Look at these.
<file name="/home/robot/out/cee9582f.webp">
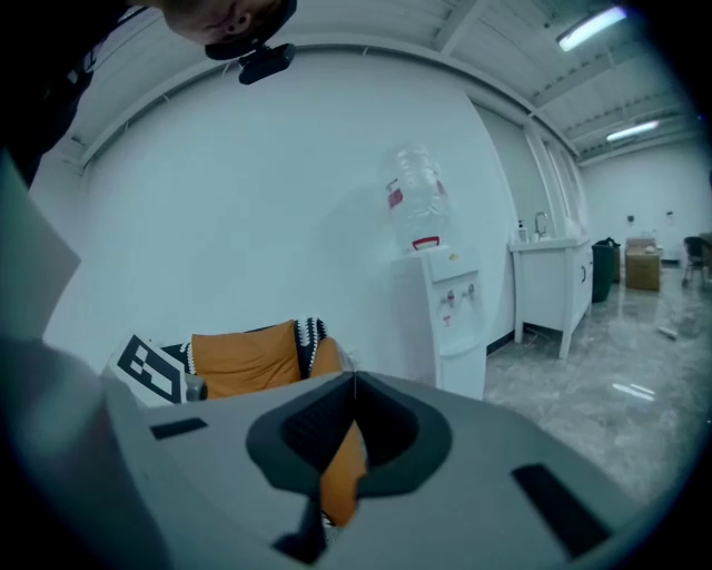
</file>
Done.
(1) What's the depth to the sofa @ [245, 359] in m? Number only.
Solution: 0.551
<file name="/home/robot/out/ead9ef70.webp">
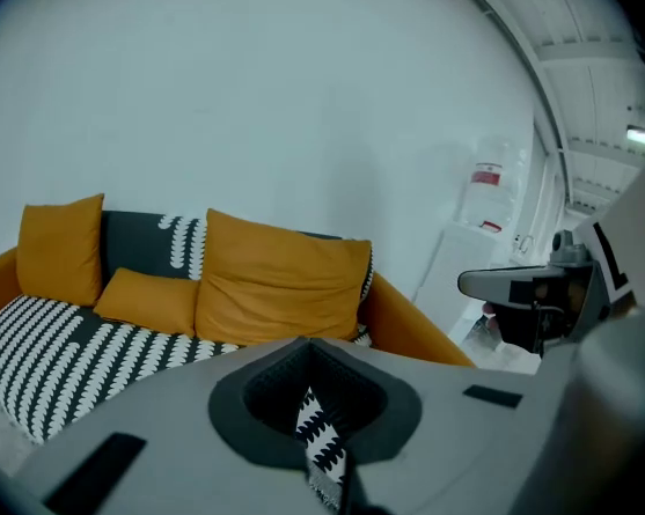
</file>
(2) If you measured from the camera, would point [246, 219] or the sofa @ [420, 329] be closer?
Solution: sofa @ [420, 329]
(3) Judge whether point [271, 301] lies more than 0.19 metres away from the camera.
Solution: Yes
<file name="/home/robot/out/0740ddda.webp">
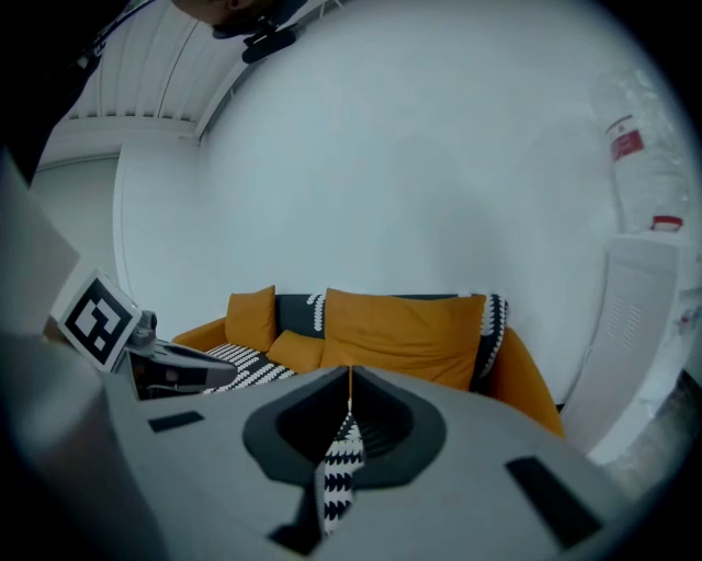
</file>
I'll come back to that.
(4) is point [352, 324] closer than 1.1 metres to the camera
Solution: Yes
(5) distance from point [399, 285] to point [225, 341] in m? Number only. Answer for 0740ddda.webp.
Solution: 1.250
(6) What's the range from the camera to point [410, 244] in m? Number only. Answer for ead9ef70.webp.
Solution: 0.825
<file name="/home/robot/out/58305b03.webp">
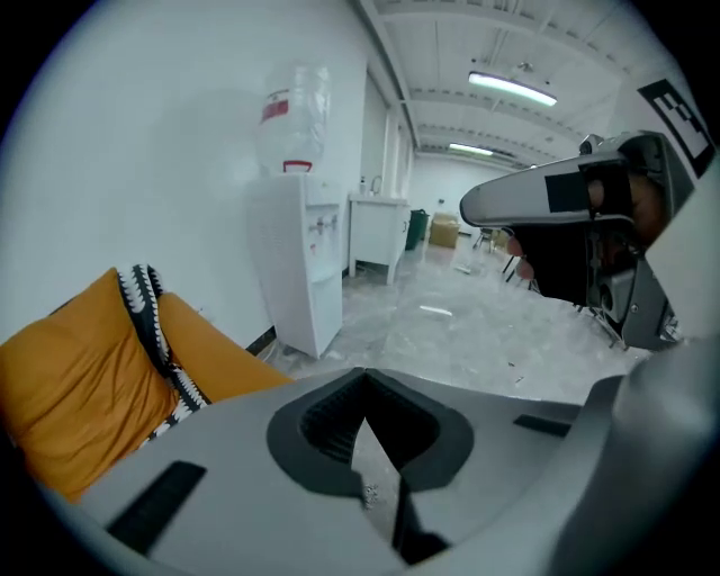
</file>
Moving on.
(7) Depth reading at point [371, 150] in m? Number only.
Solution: 1.982
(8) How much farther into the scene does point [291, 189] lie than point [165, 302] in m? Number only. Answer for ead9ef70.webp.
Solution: 0.199
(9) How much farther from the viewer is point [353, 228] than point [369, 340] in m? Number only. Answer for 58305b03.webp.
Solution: 0.551
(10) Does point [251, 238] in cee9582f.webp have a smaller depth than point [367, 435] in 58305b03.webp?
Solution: No
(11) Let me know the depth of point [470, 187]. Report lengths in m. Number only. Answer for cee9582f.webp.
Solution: 0.907
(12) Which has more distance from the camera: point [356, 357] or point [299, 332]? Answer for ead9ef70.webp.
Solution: point [299, 332]
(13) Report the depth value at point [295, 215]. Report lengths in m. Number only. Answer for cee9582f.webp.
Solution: 0.746
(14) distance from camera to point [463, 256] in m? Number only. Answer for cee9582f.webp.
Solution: 0.565
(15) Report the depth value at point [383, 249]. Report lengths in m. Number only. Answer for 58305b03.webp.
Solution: 1.550
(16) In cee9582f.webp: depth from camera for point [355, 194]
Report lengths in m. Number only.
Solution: 0.783
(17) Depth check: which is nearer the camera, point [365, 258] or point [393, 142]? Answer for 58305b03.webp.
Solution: point [365, 258]
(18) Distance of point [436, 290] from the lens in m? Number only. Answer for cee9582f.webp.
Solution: 0.554
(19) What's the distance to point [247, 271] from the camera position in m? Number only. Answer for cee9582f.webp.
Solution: 0.726
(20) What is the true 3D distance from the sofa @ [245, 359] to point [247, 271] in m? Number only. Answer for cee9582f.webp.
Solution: 0.410
